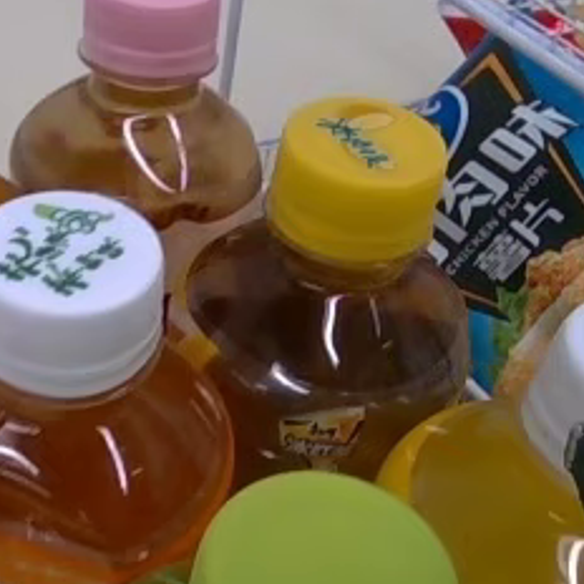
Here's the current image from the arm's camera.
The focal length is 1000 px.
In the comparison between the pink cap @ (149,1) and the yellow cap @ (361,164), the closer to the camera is the yellow cap.
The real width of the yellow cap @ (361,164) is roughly 28 millimetres.
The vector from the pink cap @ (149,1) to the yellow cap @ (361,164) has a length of 66 millimetres.
